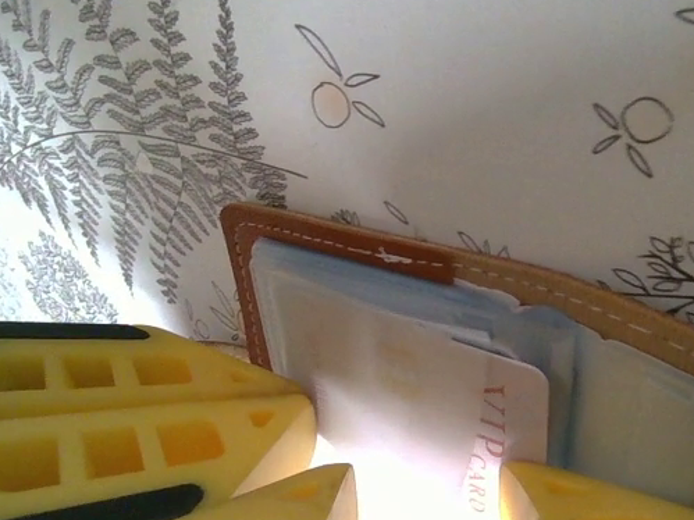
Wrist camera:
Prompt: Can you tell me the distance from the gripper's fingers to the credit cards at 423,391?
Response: 1.6 centimeters

